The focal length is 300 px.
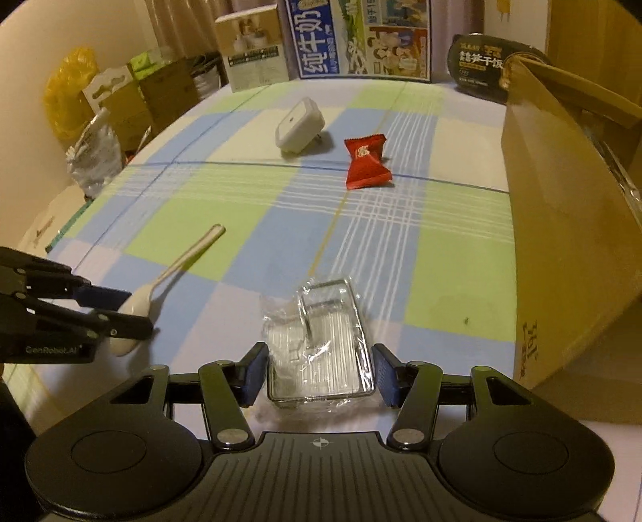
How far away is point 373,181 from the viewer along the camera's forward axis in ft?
0.930

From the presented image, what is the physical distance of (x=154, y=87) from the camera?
900 millimetres

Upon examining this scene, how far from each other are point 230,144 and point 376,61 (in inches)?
13.42

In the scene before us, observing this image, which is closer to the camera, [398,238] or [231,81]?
[398,238]

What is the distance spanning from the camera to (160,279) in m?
0.236

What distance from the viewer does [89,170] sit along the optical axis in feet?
2.823

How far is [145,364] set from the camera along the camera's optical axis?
0.633ft

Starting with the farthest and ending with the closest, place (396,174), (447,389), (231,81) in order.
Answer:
(231,81) → (396,174) → (447,389)

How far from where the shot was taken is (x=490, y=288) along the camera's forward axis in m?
0.198

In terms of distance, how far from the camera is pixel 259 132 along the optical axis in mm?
403

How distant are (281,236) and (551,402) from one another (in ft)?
0.780

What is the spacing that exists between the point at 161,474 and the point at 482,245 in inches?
10.05

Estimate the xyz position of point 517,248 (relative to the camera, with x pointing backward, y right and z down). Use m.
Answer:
(-0.209, 0.163, -0.024)

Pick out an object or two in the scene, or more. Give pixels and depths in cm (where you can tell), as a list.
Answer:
- clear plastic-wrapped wire tray [321, 345]
- cardboard box [562, 225]: 11.8 cm

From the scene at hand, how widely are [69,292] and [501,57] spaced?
671 millimetres

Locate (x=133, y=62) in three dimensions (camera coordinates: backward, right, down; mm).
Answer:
(-967, -910, -1053)

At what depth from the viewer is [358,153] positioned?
289 mm

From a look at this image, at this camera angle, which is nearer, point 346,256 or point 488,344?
point 488,344
